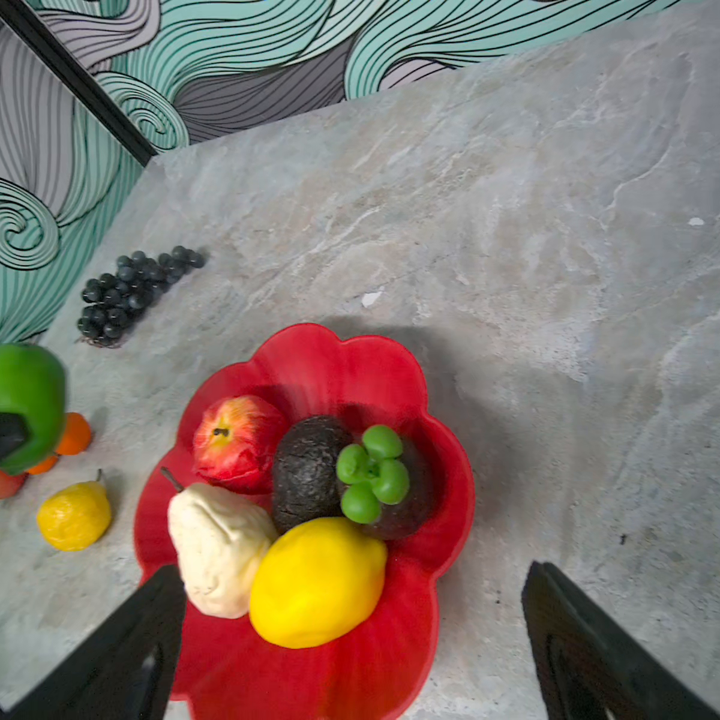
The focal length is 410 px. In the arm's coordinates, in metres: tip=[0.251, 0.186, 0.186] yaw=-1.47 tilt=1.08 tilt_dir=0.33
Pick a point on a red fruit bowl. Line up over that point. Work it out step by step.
Red fruit bowl: at (357, 678)
Where the gripper would land: (474, 610)
Offset right in the picture ~ -0.061 m
Offset up in the picture ~ -0.029 m
Picture right, in the arm's axes = (cos(yaw), sin(yaw)) = (cos(-1.47), sin(-1.47)) = (0.101, -0.995)
Picture up, in the arm's axes = (-sin(yaw), cos(yaw)) = (0.995, 0.101)
Move = offset right * picture right + offset up * picture up = -0.061 * (0.101, -0.995) + (-0.029) * (0.995, 0.101) = (-0.035, 0.058) m
New position = tip + move = (0.251, 0.186) + (-0.035, 0.058) = (0.216, 0.244) m
Distance to move = sqrt((-0.035)**2 + 0.058**2) = 0.068 m
Lined up to begin with (within 0.02 m)? 0.068 >= 0.02, so no
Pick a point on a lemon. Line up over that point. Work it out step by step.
Lemon: at (318, 586)
Where the gripper would land: (474, 610)
Offset right in the picture ~ -0.071 m
Offset up in the picture ~ 0.010 m
Picture right, in the arm's axes = (cos(yaw), sin(yaw)) = (cos(-1.47), sin(-1.47)) = (0.101, -0.995)
Picture up, in the arm's axes = (-sin(yaw), cos(yaw)) = (0.995, 0.101)
Move = offset right * picture right + offset up * picture up = -0.071 * (0.101, -0.995) + 0.010 * (0.995, 0.101) = (0.003, 0.072) m
New position = tip + move = (0.251, 0.186) + (0.003, 0.072) = (0.254, 0.258) m
Distance to move = sqrt(0.003**2 + 0.072**2) = 0.072 m
Lined up to begin with (within 0.02 m)? 0.072 >= 0.02, so no
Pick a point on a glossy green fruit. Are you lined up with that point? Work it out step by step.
Glossy green fruit: at (14, 381)
Where the gripper would land: (474, 610)
Offset right in the picture ~ -0.187 m
Offset up in the picture ~ 0.093 m
Picture right, in the arm's axes = (cos(yaw), sin(yaw)) = (cos(-1.47), sin(-1.47)) = (0.101, -0.995)
Picture up, in the arm's axes = (-sin(yaw), cos(yaw)) = (0.995, 0.101)
Move = offset right * picture right + offset up * picture up = -0.187 * (0.101, -0.995) + 0.093 * (0.995, 0.101) = (0.074, 0.195) m
New position = tip + move = (0.251, 0.186) + (0.074, 0.195) = (0.325, 0.381) m
Distance to move = sqrt(0.074**2 + 0.195**2) = 0.209 m
Lined up (within 0.02 m)? 0.209 >= 0.02, so no
